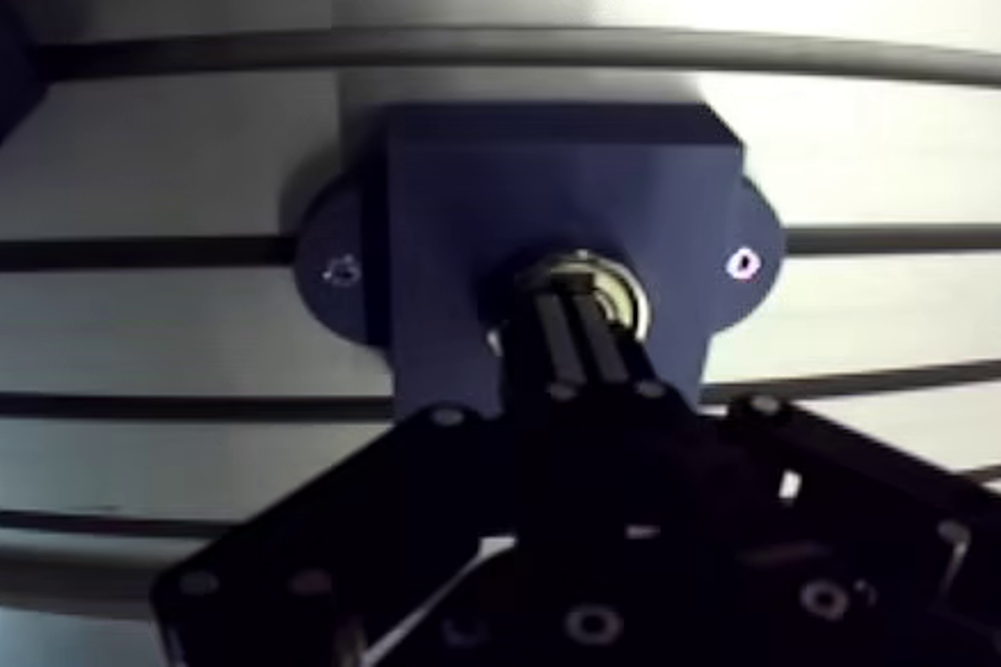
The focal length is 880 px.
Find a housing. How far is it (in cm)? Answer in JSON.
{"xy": [462, 199], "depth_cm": 17.7}
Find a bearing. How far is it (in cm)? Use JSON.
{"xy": [597, 286], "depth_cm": 17.8}
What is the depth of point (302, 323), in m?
0.22
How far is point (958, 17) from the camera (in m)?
0.18
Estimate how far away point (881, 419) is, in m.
0.24
